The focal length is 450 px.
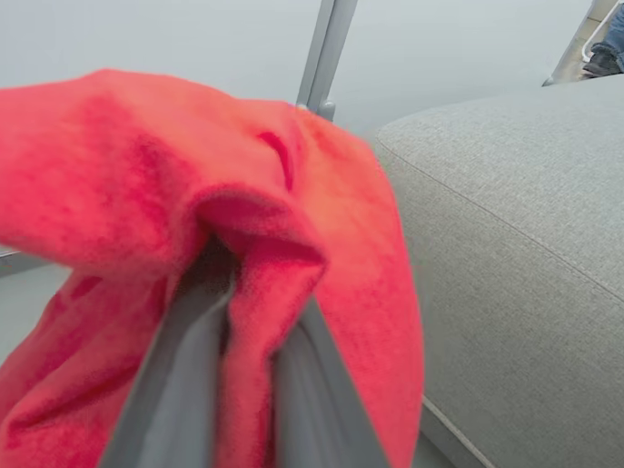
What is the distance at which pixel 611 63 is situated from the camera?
2551mm

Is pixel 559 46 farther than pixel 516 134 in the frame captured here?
Yes

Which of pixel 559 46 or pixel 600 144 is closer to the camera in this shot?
pixel 600 144

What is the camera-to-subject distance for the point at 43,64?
17.74 inches

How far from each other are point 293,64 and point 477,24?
0.507 meters

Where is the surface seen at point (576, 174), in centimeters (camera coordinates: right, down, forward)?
(27.3, -6.4, 50.8)

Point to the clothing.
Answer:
[157, 187]

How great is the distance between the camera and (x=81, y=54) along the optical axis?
18.69 inches

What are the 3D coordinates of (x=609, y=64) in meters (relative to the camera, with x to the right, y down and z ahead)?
(1.582, -0.909, 2.565)

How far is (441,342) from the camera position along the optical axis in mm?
494

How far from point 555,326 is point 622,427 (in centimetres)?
8.8

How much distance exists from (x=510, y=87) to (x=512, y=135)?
2.828ft

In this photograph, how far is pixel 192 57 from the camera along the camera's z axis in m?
0.584

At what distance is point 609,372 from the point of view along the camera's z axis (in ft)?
1.328

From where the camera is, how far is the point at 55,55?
45.4 cm

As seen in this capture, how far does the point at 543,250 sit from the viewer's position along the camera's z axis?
43.9 cm

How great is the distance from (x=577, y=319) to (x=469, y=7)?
765 mm

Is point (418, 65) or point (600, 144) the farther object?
point (418, 65)
